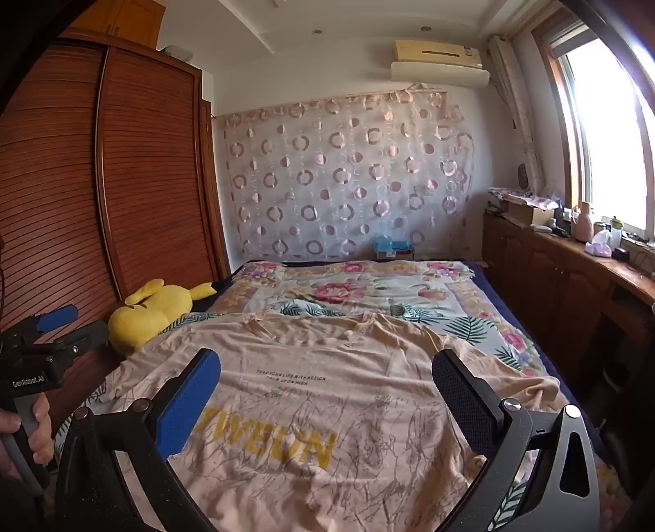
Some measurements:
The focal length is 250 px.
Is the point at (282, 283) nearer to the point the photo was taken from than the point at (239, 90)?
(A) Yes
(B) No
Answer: (A)
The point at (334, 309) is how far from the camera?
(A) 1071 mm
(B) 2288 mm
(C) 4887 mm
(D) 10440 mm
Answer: (A)
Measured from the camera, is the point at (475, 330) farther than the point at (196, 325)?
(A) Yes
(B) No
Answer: (B)
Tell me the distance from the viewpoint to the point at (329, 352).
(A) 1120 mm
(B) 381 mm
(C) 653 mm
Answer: (B)
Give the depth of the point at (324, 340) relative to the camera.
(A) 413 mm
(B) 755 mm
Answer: (A)
